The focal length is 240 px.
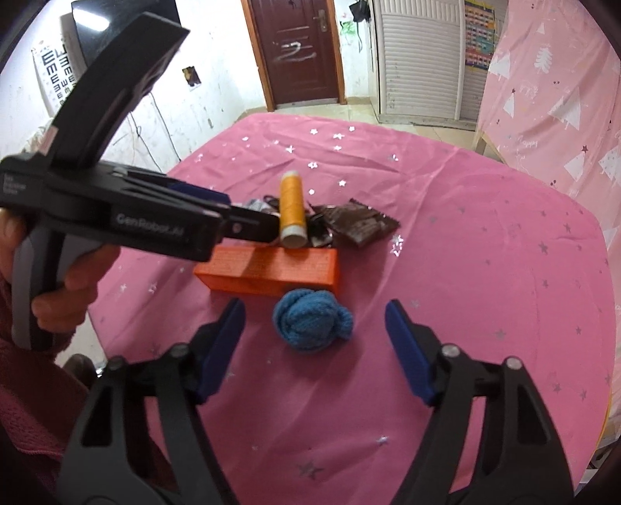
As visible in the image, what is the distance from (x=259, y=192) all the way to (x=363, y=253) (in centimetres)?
11.8

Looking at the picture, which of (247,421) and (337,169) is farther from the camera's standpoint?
(337,169)

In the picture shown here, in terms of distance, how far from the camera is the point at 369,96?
2209 mm

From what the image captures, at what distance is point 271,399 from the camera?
108 mm

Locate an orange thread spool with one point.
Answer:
[292,212]

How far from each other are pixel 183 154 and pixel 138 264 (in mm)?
1698

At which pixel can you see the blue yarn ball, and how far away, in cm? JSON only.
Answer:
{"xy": [310, 324], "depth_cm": 11.0}

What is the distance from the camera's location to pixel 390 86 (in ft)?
5.299

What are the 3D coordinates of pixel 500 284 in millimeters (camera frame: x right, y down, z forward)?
(131, 28, 130)

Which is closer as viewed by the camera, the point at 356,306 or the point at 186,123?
the point at 356,306

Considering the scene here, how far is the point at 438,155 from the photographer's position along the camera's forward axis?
0.228 meters

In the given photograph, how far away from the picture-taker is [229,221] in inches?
4.69

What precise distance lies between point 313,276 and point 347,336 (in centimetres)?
3.8

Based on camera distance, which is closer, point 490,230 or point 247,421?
point 247,421

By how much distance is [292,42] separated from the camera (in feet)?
6.009

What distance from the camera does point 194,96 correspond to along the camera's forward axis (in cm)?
152.1

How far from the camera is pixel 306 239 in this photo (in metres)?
0.137

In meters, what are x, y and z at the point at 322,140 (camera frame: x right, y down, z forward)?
(0.009, -0.128, 0.274)

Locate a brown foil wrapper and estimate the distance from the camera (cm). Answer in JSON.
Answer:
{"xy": [356, 225], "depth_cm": 15.2}

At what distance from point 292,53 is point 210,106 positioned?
1.063 metres
